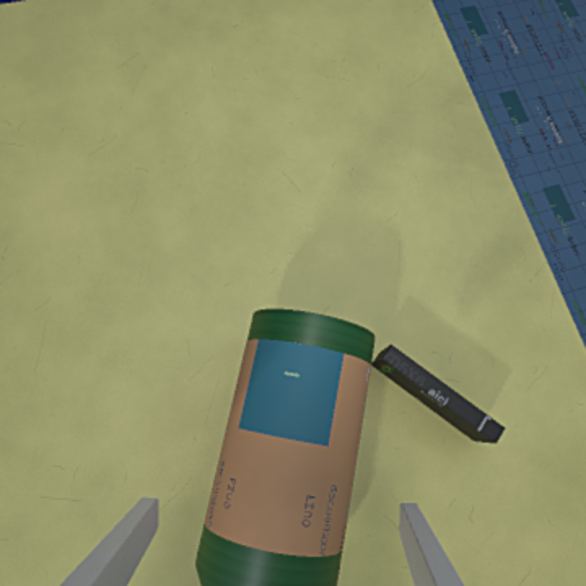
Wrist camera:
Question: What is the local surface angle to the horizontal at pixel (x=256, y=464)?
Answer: approximately 25°

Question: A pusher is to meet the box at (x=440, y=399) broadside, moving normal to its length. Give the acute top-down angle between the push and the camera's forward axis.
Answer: approximately 37°

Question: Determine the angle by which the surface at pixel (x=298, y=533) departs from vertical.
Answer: approximately 74°

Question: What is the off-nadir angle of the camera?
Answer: approximately 15°

